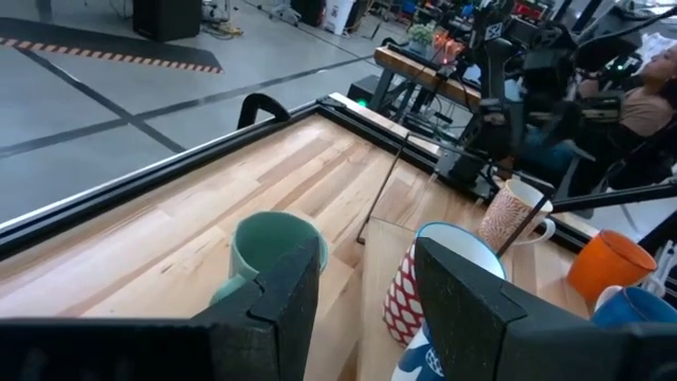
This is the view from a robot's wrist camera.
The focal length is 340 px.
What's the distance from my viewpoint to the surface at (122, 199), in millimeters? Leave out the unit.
416
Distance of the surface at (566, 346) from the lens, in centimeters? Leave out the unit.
4.6
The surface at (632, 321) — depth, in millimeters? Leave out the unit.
414
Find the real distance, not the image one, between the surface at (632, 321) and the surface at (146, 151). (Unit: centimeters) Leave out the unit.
208.6
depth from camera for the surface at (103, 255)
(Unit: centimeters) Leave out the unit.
35.4
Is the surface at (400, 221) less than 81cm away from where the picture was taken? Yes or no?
yes
